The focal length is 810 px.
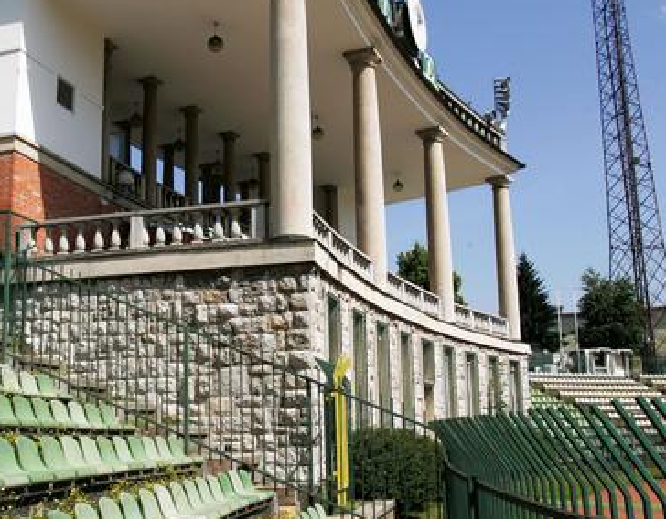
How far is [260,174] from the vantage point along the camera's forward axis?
29.9 meters

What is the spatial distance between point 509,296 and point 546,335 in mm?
38236

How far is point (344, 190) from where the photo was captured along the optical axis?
34922 mm

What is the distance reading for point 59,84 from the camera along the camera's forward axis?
17.4 meters

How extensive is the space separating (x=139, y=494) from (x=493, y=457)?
2873 millimetres

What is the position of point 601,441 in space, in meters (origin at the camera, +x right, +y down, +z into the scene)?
(1.10, 0.76, 3.48)

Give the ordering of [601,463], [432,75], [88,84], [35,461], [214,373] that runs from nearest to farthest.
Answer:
[601,463] < [35,461] < [214,373] < [88,84] < [432,75]

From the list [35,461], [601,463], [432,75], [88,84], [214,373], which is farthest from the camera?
[432,75]

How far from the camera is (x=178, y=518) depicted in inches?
265

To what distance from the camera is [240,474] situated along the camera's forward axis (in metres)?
10.7

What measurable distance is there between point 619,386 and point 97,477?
127 ft

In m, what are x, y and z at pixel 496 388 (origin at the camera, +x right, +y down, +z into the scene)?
(5.70, 4.54, 29.13)

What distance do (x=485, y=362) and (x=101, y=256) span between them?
17.6 metres

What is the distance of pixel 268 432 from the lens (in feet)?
40.9

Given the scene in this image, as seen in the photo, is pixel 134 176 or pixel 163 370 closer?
pixel 163 370

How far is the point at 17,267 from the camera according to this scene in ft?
42.5

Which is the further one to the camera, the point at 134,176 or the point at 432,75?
the point at 432,75

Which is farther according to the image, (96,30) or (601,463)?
(96,30)

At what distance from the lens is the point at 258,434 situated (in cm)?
1249

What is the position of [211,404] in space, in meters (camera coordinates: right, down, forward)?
(-1.94, 2.32, 12.74)

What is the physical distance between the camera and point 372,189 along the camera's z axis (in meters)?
19.1

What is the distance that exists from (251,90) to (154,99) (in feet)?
10.3

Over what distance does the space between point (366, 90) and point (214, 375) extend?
382 inches
